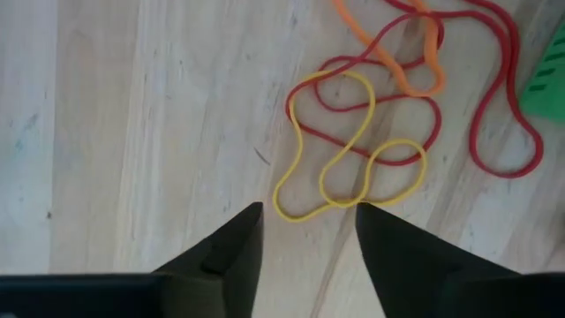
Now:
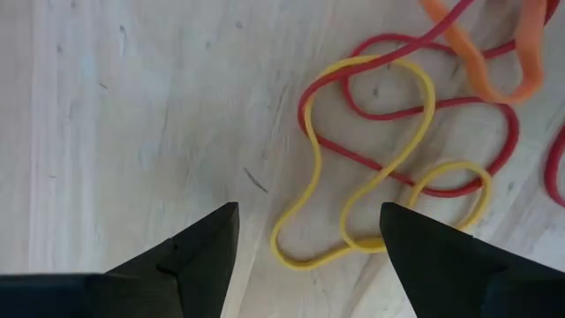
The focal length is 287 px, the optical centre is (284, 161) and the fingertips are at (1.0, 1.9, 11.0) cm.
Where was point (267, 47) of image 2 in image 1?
[266, 68]
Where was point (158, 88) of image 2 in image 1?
[200, 98]
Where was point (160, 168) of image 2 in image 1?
[201, 149]
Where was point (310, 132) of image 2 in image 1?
[294, 121]
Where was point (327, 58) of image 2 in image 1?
[303, 73]
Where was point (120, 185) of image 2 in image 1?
[176, 161]
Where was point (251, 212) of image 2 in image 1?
[259, 179]
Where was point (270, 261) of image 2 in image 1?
[274, 216]
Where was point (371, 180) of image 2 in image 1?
[338, 153]
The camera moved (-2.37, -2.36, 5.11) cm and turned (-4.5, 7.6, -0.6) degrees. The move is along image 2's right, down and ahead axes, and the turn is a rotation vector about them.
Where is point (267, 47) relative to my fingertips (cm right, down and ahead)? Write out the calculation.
Same point in image 1: (266, 68)
Lens distortion: small
Corrected for the turn = (266, 68) rotated by (4.5, -7.6, 0.6) degrees = (227, 40)
Shift in x = 227 - 267 = -40 px
Pixels from centre = 227 - 284 = -57 px
Depth = (focal length × move right - pixels from centre × move ahead) / shift = (287 × (-2.37) - (-57) × 5.11) / (-40) = (-680.19 - (-291.27)) / (-40) = -388.92 / (-40) = 9.7 cm
Right of the camera = (x - centre x) × depth / focal length = (267 - 284) × 9.7 / 287 = -0.6 cm
Down from the camera = (y - centre y) × depth / focal length = (47 - 161) × 9.7 / 287 = -3.9 cm
Offset = (right, down, depth) - fingertips = (-0.6, -3.9, 9.7) - (1.0, 1.9, 11.0) = (-1.6, -5.8, -1.3) cm
Between the fingers? no
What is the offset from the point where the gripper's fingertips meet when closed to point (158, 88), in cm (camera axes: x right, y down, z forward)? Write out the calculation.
Same point in image 1: (200, 98)
Lens distortion: small
Corrected for the turn = (200, 98) rotated by (4.5, -7.6, 0.6) degrees = (155, 69)
Shift in y = 69 - 88 = -19 px
Pixels from centre = 69 - 161 = -92 px
Depth = (focal length × move down - pixels from centre × move ahead) / shift = (287 × (-2.36) - (-92) × 5.11) / (-19) = (-677.32 - (-470.12)) / (-19) = -207.2 / (-19) = 10.9 cm
Right of the camera = (x - centre x) × depth / focal length = (158 - 284) × 10.9 / 287 = -4.8 cm
Down from the camera = (y - centre y) × depth / focal length = (88 - 161) × 10.9 / 287 = -2.8 cm
Offset = (right, down, depth) - fingertips = (-4.8, -2.8, 10.9) - (1.0, 1.9, 11.0) = (-5.8, -4.7, -0.1) cm
Between the fingers? no
